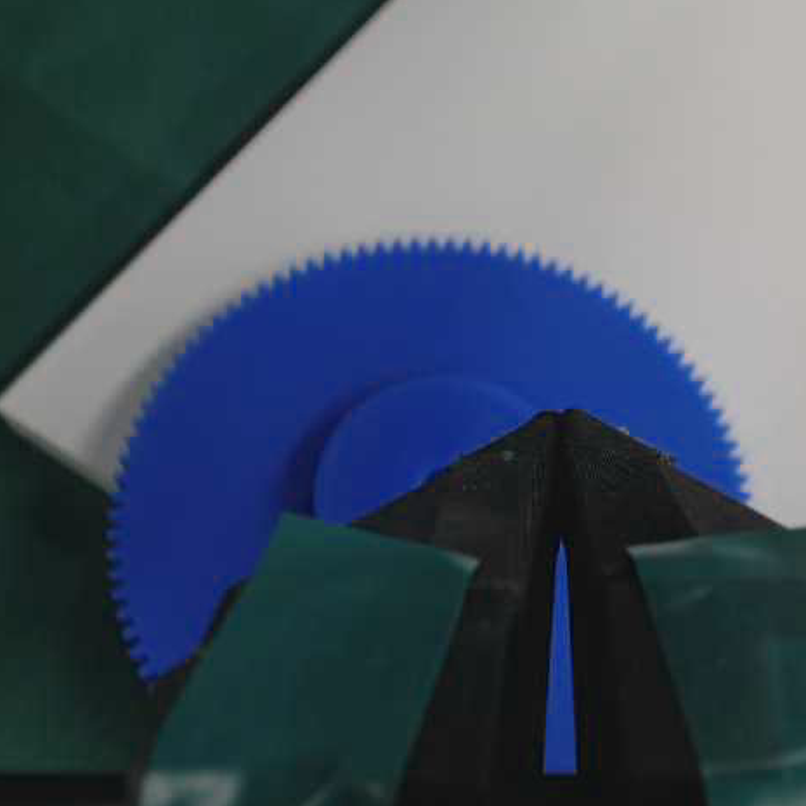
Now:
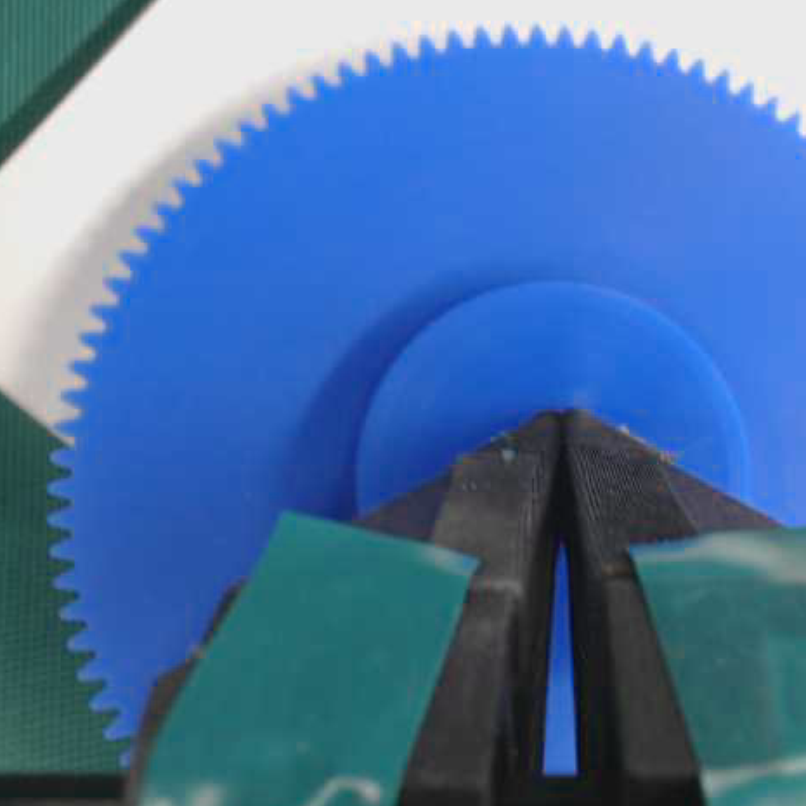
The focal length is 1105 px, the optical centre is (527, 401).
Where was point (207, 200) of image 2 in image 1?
[217, 345]
